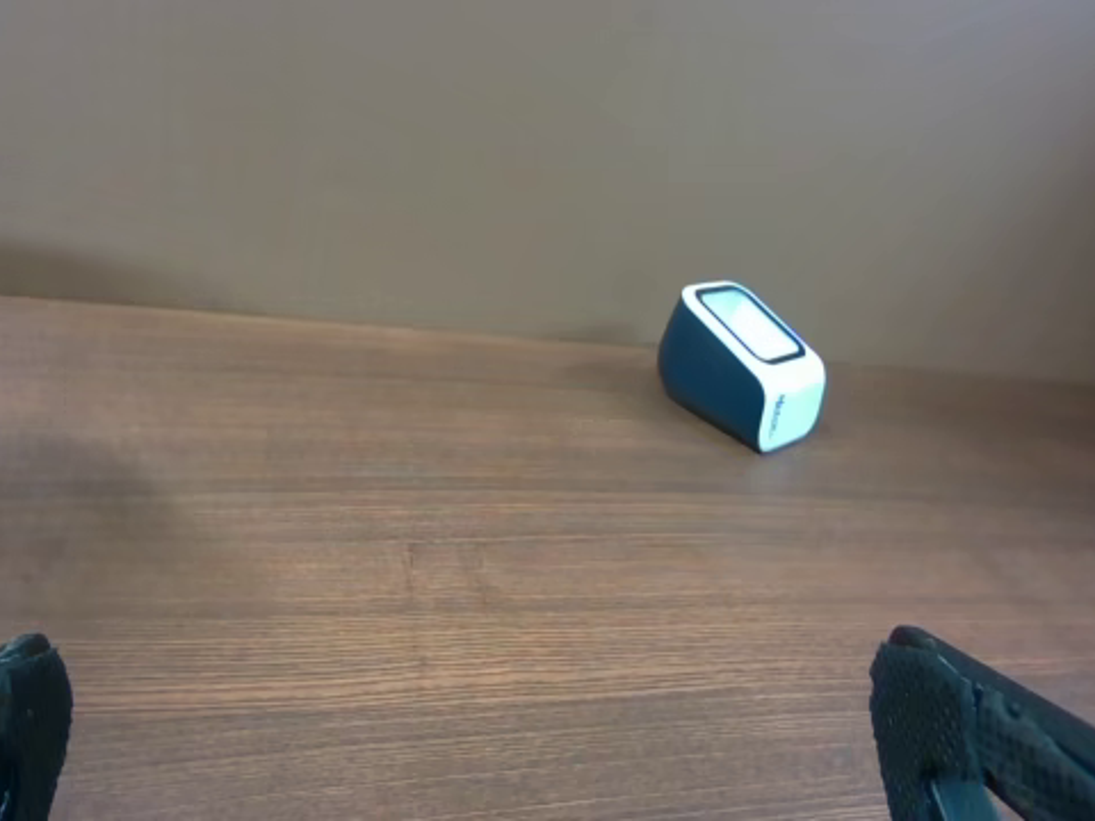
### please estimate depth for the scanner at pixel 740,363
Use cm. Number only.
53.3

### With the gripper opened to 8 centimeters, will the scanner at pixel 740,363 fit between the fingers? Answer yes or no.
no

